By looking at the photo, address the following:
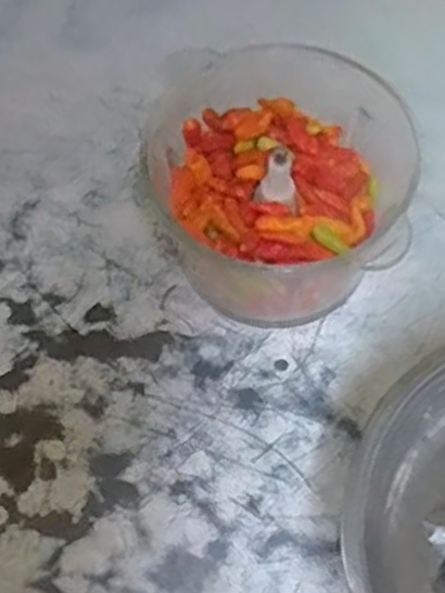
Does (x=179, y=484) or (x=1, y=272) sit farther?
(x=1, y=272)

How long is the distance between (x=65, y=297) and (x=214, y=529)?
0.204 m

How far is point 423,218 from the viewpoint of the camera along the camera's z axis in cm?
63.7

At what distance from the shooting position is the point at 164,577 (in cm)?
51.3

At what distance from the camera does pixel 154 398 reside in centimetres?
57.3

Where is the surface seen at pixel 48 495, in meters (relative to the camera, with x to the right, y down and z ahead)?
(-0.116, 0.133, 0.541)

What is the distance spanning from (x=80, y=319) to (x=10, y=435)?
0.099 m

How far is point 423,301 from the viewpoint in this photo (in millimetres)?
607

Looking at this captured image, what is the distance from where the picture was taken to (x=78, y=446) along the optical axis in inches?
21.89

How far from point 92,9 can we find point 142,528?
17.90 inches

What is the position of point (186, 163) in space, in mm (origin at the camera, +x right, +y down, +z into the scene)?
(-24, -89, 581)

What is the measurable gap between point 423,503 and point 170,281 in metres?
0.248

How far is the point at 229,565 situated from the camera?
1.692 ft

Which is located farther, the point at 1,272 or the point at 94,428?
the point at 1,272

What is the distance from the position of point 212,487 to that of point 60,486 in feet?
0.332

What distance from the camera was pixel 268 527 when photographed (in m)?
0.528

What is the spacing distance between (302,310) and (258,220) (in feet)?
0.249

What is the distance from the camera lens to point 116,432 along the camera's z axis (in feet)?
1.841

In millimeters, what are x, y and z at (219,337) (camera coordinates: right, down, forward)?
(-2, 30, 594)

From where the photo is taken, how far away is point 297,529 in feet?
1.730
